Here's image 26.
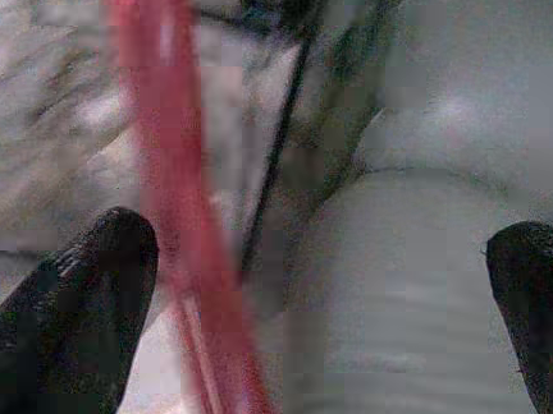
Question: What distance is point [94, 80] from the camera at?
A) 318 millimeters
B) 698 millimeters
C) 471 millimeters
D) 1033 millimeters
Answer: D

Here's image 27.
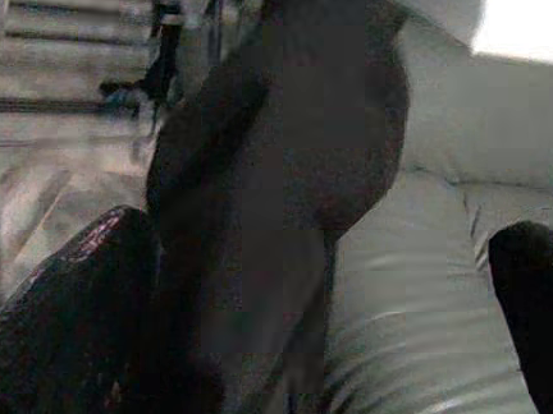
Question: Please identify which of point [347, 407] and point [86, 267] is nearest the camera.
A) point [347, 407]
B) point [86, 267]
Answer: B

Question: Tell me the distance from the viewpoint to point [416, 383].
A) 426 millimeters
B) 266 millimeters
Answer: A

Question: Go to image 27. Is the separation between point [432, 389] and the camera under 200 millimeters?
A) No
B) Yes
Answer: A

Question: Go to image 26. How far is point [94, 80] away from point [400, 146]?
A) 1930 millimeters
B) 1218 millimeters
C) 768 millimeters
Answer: C

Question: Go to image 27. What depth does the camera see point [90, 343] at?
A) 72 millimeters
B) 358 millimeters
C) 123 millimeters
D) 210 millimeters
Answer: A

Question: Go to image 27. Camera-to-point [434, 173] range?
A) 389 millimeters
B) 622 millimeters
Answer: B

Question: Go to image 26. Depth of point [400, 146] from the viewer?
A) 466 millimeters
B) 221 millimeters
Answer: A

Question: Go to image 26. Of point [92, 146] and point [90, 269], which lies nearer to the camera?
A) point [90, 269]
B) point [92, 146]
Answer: A

